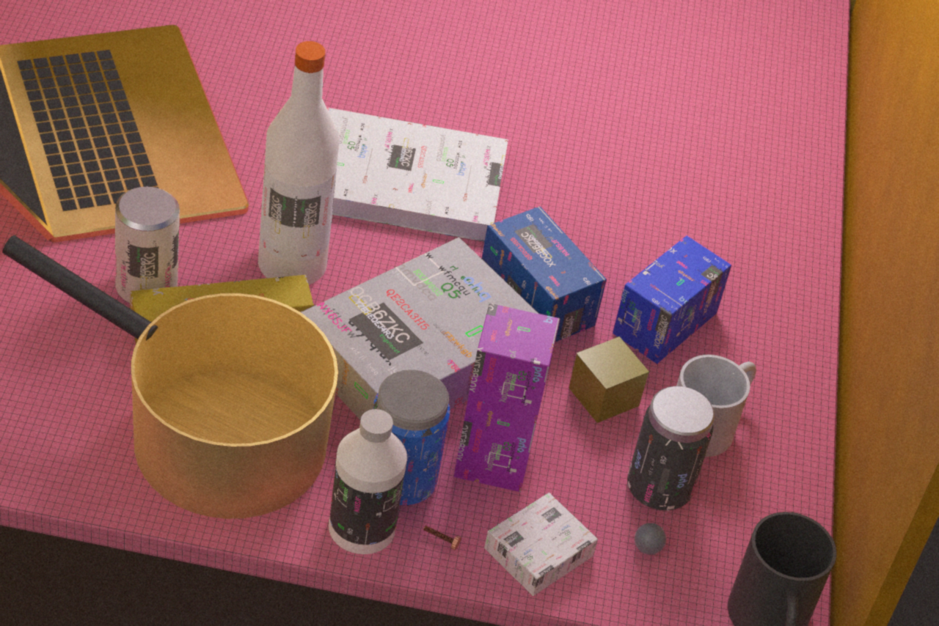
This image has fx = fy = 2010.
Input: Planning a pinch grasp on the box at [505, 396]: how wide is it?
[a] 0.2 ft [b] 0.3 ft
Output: [a]
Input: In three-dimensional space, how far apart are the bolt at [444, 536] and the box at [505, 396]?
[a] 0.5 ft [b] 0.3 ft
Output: [a]
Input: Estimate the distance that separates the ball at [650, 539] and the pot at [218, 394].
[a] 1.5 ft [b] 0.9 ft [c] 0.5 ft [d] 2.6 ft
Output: [a]
